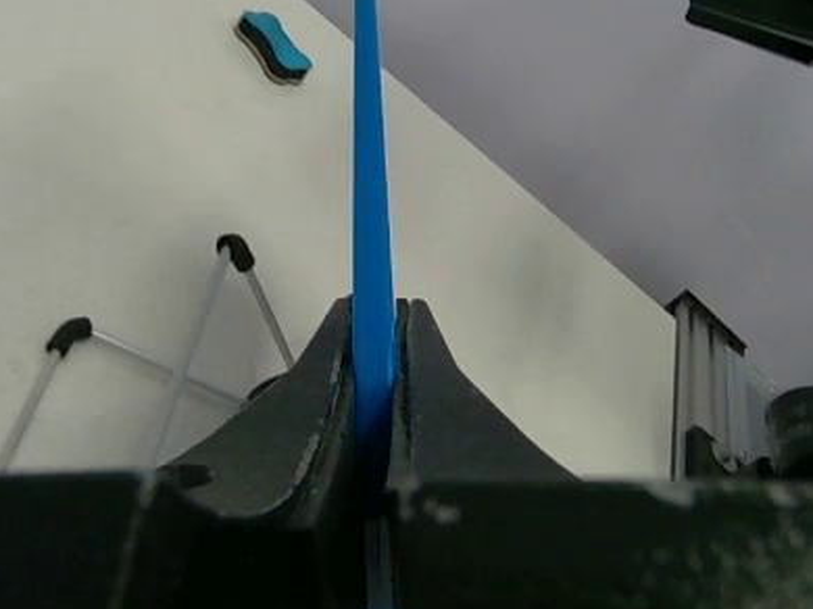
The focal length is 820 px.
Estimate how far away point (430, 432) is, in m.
0.086
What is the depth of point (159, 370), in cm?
42.8
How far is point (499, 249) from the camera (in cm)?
73.5
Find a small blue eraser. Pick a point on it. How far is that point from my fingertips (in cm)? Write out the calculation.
Where the fingertips would meet: pixel (391, 318), depth ≈ 14.9 cm
Small blue eraser: pixel (259, 32), depth ≈ 69.2 cm
Forward = object depth - fingertip depth = 69.2 - 14.9 = 54.3 cm
Right of the fingertips ≈ -12.9 cm
Down from the fingertips ≈ -17.9 cm
Total distance = √(forward² + right² + down²) = √(54.3² + (-12.9)² + (-17.9)²) = 58.6 cm
